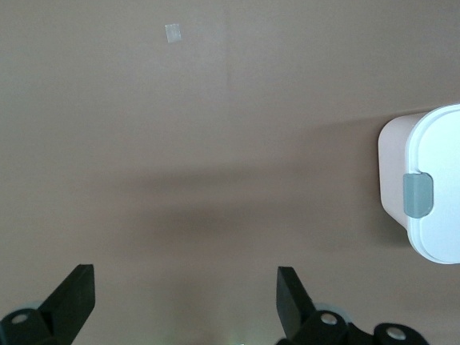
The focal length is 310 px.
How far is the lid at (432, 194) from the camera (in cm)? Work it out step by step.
Physical span ≈ 22.1 cm
Endpoints: (432, 111), (432, 259)
Apparent span = 259 - 111 = 148 px
Depth = focal length × physical span / apparent span = 310 × 22.1 / 148 = 46.3 cm
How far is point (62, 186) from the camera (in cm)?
56.7
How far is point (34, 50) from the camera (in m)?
0.52
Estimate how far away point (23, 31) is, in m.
0.51
